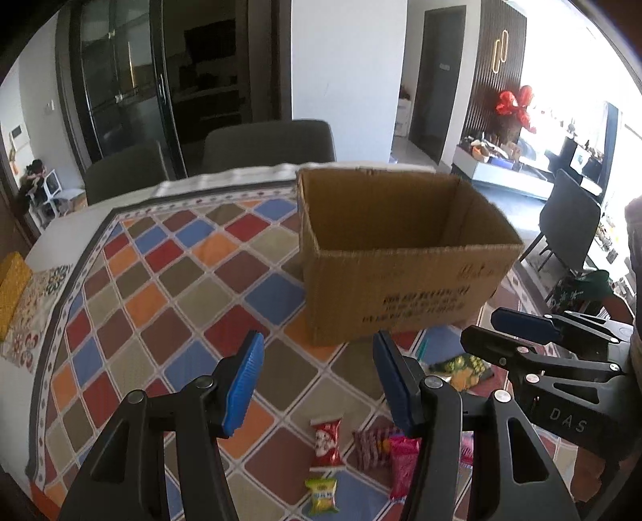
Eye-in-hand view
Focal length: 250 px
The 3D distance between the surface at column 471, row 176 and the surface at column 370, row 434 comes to 2.4 metres.
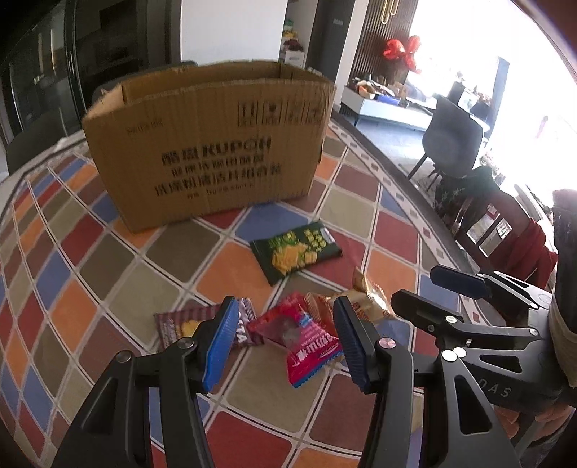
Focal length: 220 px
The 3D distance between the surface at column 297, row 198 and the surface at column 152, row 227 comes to 0.2 metres.
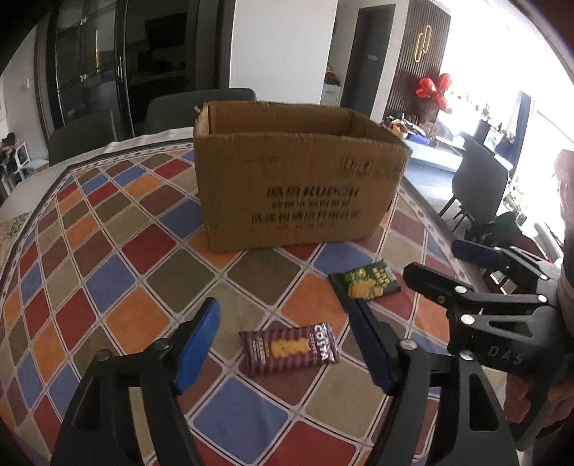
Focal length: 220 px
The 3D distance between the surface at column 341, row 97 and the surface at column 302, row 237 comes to 3.5 metres.
